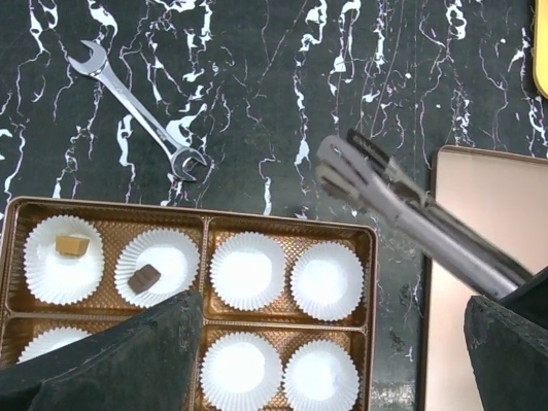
To turn away from the wrench near (96,69), should the wrist camera pan right or left?
right
Judging by the camera image, is 'the gripper is not to the right of the wrench near (96,69)' true or false?
false
